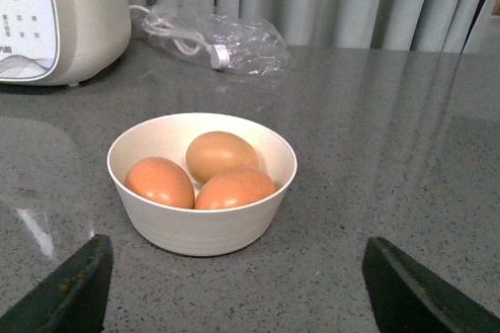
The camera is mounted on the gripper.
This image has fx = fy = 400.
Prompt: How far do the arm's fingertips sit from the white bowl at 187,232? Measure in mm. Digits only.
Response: 120

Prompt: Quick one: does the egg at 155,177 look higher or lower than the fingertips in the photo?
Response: Higher.

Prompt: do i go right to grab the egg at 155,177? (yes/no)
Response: No.

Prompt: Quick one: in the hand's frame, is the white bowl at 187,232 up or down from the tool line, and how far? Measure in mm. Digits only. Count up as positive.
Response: -75

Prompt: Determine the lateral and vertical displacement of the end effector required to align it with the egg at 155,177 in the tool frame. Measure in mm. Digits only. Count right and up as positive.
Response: -34, -62

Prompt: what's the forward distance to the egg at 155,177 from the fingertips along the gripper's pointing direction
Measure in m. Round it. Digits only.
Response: 0.13

